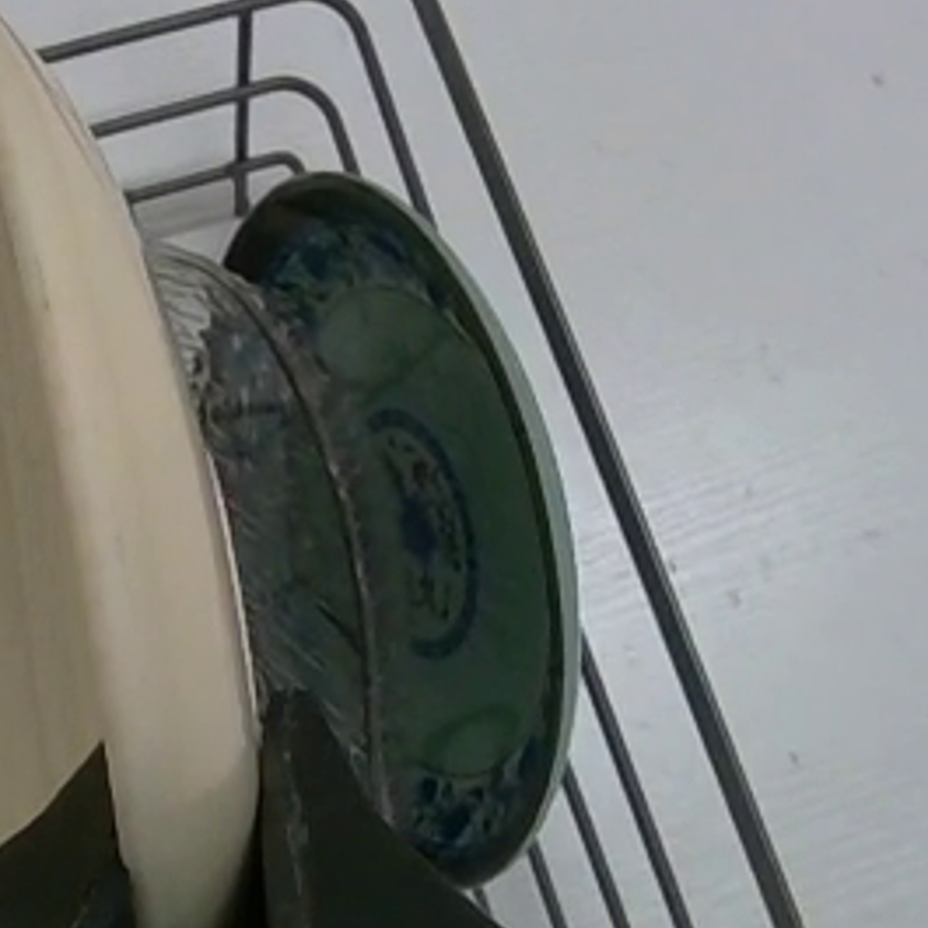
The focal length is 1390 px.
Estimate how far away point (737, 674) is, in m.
0.366
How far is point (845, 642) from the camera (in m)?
0.369
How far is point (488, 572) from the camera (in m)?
0.270
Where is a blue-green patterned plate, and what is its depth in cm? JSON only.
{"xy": [453, 499], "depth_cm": 27.5}
